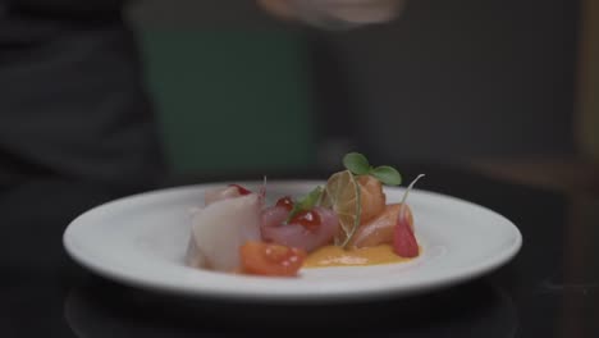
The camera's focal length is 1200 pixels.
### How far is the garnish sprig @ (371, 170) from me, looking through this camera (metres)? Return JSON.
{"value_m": 0.78}

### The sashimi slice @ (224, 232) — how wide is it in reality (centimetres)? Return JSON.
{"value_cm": 3}

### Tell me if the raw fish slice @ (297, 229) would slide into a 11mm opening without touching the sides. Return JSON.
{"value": false}

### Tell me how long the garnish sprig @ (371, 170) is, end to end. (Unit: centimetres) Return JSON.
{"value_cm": 4}

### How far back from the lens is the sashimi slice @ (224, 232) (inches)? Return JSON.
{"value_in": 27}

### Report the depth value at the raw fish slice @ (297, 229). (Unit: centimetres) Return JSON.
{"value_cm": 72}

